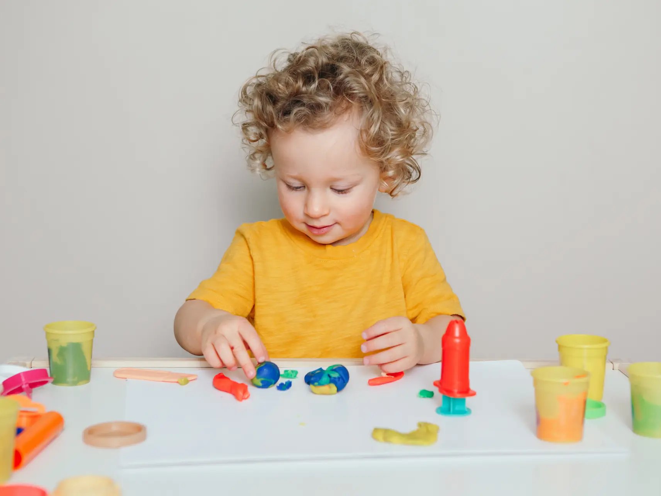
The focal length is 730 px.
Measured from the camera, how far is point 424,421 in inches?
29.7

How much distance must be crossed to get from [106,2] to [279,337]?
2.58 ft

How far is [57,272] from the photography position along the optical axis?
1565mm

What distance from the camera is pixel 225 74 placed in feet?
5.00

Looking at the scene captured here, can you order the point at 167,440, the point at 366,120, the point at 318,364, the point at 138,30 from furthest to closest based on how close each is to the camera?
the point at 138,30, the point at 366,120, the point at 318,364, the point at 167,440

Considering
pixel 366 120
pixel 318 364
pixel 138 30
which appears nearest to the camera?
pixel 318 364

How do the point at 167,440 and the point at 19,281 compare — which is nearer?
the point at 167,440

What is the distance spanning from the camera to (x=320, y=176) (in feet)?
3.63

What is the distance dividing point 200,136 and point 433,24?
54 cm

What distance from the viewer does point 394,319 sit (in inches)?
36.7

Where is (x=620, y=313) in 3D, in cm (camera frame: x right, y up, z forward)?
(65, -15, 165)

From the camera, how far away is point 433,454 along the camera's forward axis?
2.19ft

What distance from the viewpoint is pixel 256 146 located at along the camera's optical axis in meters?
1.34

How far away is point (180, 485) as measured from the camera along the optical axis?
0.61 metres

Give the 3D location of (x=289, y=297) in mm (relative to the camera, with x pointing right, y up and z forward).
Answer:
(-71, -84, 1261)

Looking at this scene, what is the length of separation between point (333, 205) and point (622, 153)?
2.57 feet

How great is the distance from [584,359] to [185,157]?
0.98 m

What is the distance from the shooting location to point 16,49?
149 centimetres

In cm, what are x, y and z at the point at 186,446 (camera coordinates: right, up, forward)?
(-13, -18, 68)

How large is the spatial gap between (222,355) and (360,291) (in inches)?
16.6

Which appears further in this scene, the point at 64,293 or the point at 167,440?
the point at 64,293

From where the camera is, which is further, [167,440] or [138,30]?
[138,30]

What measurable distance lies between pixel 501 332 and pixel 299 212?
703 mm
